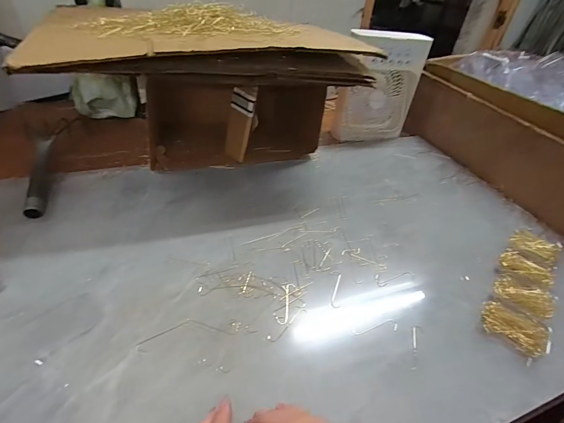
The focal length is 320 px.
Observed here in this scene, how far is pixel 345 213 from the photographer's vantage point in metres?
0.589

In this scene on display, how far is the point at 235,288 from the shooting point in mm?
435

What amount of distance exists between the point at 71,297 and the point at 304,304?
0.301m

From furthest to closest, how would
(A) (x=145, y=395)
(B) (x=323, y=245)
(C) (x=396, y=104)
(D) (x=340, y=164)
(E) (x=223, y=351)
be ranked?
(C) (x=396, y=104) → (D) (x=340, y=164) → (B) (x=323, y=245) → (E) (x=223, y=351) → (A) (x=145, y=395)

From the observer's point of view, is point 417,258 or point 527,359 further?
point 417,258

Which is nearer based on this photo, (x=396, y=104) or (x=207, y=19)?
(x=207, y=19)

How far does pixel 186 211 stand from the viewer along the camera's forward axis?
546 millimetres

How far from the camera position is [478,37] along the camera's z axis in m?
1.435

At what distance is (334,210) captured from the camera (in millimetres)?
594

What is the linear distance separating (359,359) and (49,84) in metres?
0.962

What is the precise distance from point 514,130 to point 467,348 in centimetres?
51.6

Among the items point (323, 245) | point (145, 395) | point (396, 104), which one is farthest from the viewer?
point (396, 104)

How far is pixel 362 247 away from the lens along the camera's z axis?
1.706 feet

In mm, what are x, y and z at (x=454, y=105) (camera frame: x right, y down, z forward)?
(443, -271, 813)

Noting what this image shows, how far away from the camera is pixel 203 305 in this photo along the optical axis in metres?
0.409

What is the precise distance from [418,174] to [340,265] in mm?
371

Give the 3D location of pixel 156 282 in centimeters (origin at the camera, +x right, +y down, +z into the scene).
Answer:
(-16.9, 9.6, 42.9)

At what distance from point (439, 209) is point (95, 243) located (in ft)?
2.062

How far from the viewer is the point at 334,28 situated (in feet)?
3.677

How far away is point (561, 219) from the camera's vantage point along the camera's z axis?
71.5 centimetres

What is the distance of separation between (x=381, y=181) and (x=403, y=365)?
0.416m

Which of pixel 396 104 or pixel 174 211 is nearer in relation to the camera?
pixel 174 211

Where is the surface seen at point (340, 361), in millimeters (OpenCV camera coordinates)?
(69, 177, 375)
